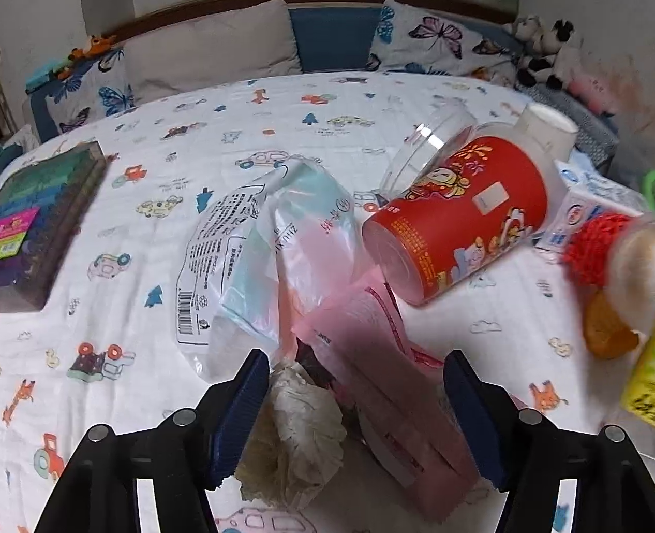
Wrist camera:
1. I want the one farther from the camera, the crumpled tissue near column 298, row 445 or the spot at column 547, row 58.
spot at column 547, row 58
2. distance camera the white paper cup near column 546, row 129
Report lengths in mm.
195
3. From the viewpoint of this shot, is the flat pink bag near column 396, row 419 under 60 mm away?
no
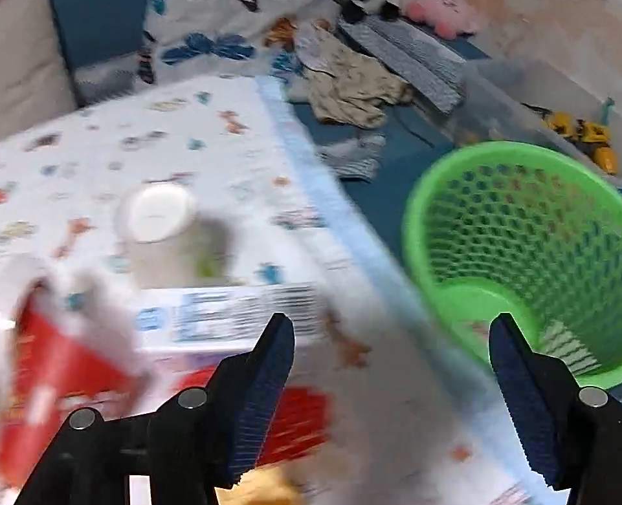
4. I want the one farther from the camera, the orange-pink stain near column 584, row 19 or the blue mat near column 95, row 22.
blue mat
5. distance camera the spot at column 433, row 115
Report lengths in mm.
989
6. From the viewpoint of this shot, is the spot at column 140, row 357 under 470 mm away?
yes
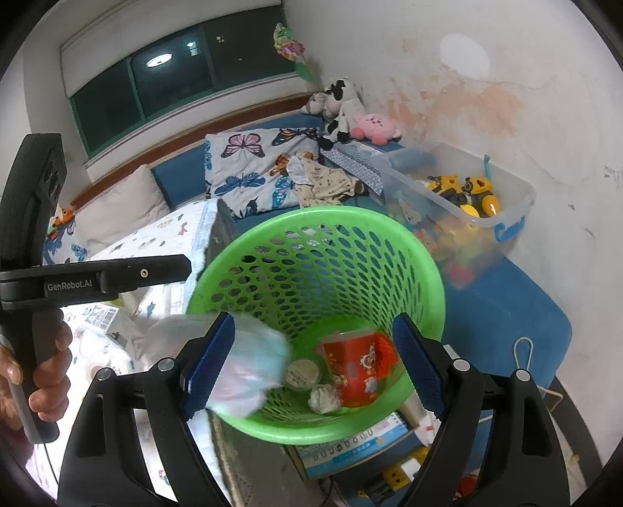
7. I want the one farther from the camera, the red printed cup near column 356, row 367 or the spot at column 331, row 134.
spot at column 331, row 134
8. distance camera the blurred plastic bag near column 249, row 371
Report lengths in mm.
172
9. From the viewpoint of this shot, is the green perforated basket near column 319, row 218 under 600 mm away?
yes
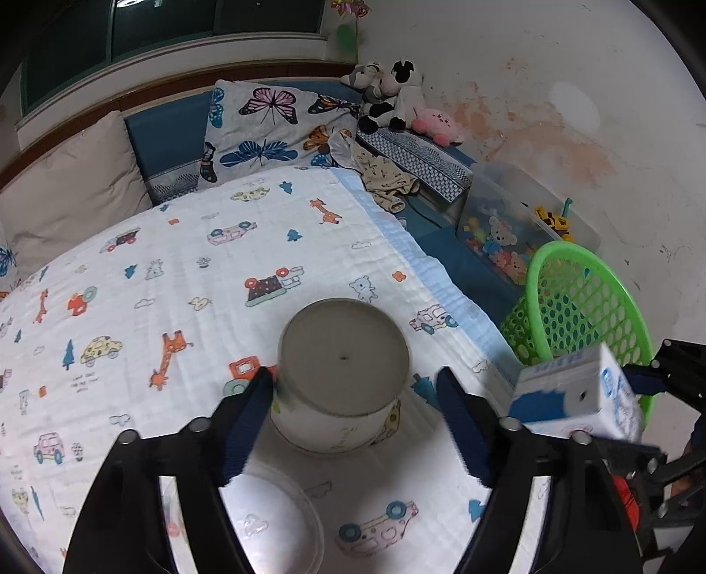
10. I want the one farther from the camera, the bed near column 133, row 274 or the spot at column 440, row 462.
bed near column 133, row 274
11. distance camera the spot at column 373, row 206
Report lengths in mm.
319
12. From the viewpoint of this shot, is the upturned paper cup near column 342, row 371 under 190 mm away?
yes
